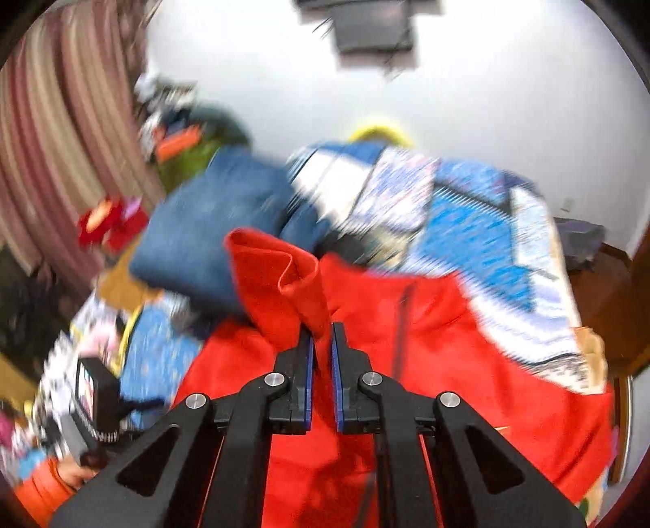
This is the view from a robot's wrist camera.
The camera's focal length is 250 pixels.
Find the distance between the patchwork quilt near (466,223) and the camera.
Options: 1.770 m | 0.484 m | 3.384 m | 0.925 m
0.484 m

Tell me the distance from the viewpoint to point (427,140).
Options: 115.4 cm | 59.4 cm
115.4 cm

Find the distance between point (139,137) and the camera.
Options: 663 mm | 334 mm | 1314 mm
1314 mm

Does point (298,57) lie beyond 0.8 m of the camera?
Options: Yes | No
Yes

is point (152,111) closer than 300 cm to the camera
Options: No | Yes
Yes

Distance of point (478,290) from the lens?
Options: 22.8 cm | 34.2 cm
34.2 cm

